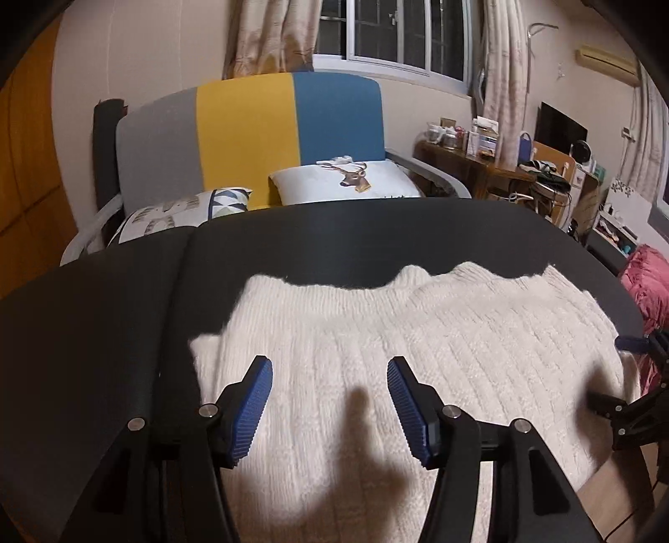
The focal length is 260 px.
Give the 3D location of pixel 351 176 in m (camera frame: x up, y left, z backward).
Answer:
(0.394, -0.075, -0.815)

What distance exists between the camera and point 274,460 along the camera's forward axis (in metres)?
0.12

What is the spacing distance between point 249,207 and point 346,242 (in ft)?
2.28

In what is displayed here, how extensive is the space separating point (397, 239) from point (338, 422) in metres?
0.31

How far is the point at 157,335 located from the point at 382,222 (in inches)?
14.96

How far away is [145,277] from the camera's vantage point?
1.030 feet

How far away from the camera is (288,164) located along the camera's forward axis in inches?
35.17

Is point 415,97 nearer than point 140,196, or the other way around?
point 140,196

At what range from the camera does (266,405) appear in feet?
0.48

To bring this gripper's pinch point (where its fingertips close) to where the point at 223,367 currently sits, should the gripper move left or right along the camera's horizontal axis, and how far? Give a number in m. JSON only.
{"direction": "left", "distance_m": 0.074}

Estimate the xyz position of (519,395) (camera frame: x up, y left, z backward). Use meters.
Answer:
(-0.077, -0.142, -0.142)

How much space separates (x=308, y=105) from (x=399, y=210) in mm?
689

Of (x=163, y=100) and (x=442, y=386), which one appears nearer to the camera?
(x=442, y=386)

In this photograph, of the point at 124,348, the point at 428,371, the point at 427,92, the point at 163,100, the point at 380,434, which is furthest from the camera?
the point at 427,92

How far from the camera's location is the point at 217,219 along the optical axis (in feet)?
1.47

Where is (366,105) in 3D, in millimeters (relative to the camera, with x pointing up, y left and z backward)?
(781, -155, -865)

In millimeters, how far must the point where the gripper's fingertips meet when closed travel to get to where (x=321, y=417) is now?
42

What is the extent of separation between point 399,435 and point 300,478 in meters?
0.06

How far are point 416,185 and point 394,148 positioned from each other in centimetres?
54.7

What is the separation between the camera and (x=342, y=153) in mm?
929

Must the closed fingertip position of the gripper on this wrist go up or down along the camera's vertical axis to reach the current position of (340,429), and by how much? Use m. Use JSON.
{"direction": "down", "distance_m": 0.045}

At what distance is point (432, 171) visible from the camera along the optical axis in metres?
0.77

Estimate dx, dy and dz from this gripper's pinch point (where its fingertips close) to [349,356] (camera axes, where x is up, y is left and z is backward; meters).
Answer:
(-0.010, -0.015, -0.047)

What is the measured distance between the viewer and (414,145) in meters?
1.25

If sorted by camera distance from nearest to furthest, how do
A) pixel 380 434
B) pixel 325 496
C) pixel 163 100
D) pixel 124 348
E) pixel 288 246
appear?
1. pixel 325 496
2. pixel 380 434
3. pixel 124 348
4. pixel 288 246
5. pixel 163 100

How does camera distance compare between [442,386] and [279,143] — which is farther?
[279,143]

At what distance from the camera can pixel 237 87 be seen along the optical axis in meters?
0.70
